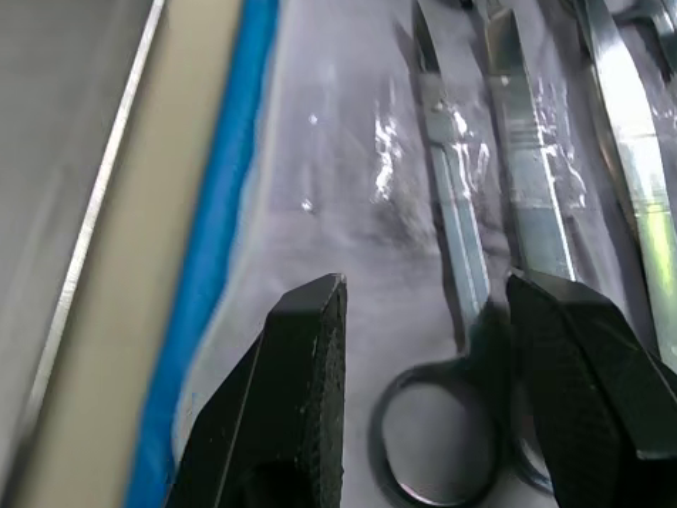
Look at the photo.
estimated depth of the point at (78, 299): 136 millimetres
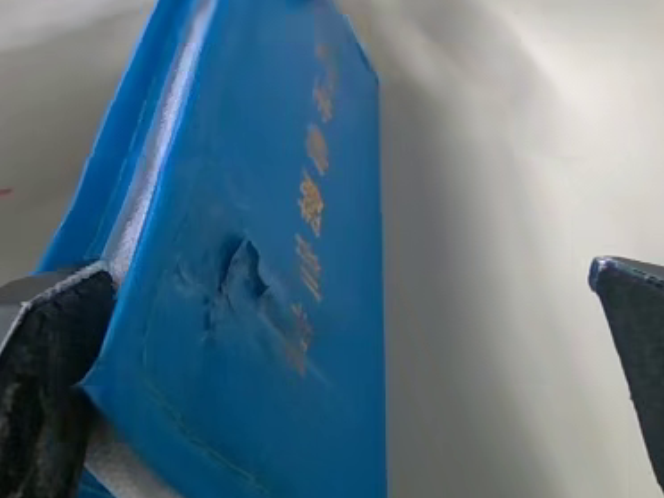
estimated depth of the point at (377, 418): 153 millimetres
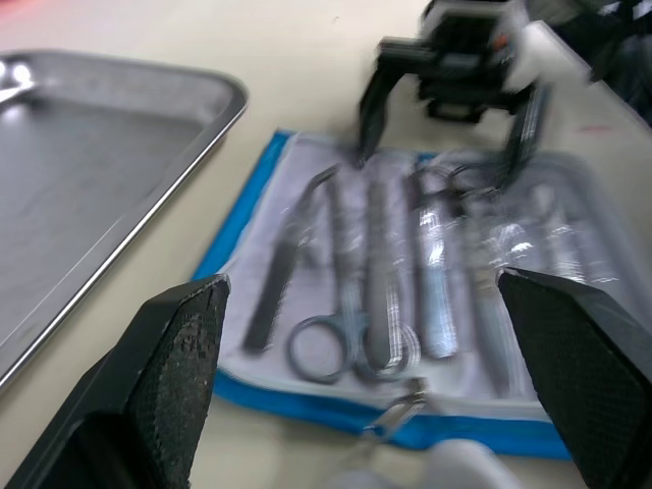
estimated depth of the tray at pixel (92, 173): 244 millimetres
